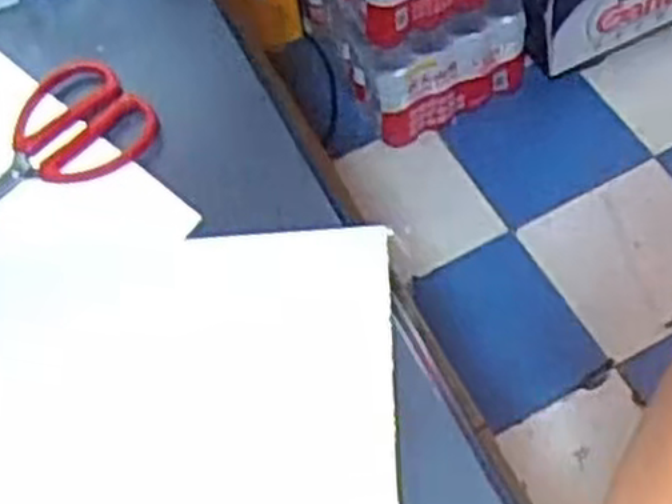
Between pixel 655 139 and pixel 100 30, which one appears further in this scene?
pixel 655 139

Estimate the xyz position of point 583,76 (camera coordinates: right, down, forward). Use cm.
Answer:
(37.1, -26.3, 154.7)

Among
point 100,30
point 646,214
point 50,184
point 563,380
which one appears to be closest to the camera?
point 50,184

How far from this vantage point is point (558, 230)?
1470mm

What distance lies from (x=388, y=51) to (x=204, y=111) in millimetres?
794

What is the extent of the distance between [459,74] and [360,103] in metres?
0.152

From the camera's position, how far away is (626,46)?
153.6cm

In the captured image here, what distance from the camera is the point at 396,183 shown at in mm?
1511

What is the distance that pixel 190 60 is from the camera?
704 mm

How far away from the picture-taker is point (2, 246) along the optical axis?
61.2cm

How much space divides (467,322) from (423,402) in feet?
2.810

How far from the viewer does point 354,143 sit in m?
1.583

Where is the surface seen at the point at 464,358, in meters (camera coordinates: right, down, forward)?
(0.169, 0.138, 1.371)

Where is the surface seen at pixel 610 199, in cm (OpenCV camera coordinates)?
(40.0, -7.7, 151.1)

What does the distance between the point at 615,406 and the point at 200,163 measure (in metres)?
0.818

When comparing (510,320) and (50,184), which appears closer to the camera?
(50,184)

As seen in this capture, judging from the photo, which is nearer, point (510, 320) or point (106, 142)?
point (106, 142)

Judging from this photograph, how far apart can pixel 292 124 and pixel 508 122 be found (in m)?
0.930

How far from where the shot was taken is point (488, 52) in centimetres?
152.7

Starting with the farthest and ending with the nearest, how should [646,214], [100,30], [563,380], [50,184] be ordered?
[646,214], [563,380], [100,30], [50,184]

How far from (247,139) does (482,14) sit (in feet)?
2.832

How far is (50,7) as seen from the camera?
0.727m

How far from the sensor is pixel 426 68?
148.9cm
